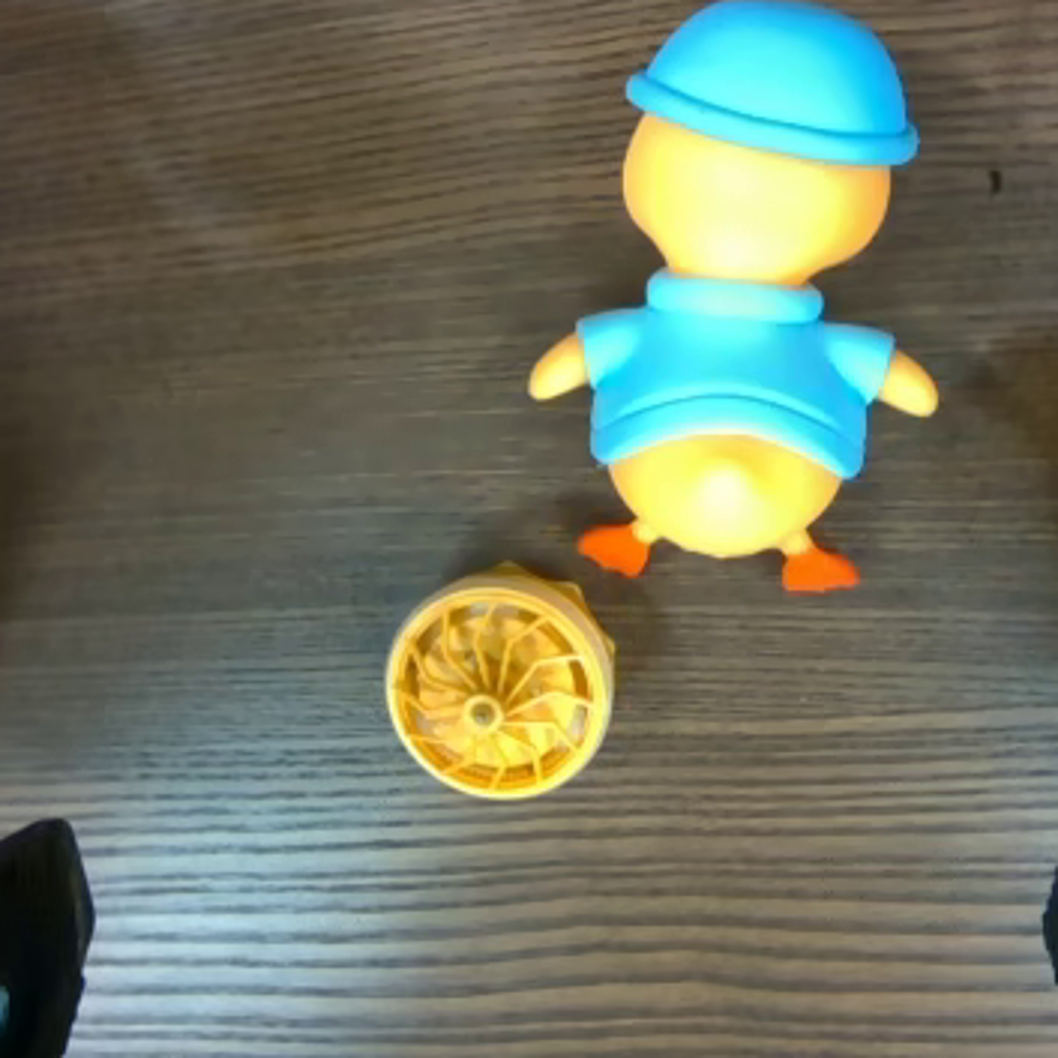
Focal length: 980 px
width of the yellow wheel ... 5.1 cm
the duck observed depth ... 17.8 cm
